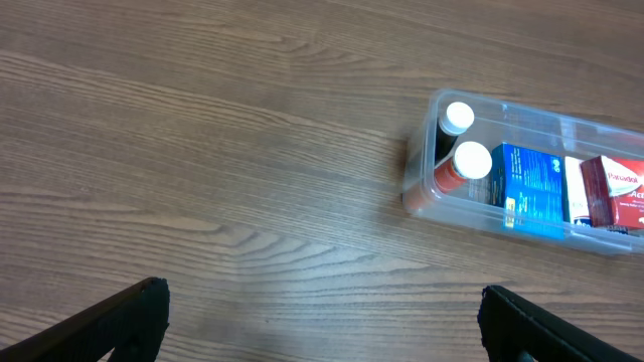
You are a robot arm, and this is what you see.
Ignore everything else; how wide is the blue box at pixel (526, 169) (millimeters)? Approximately 85 millimeters.
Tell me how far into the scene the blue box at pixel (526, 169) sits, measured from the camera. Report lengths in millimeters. Approximately 414 millimeters.
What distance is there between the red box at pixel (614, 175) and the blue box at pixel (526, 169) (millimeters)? Approximately 92 millimeters.
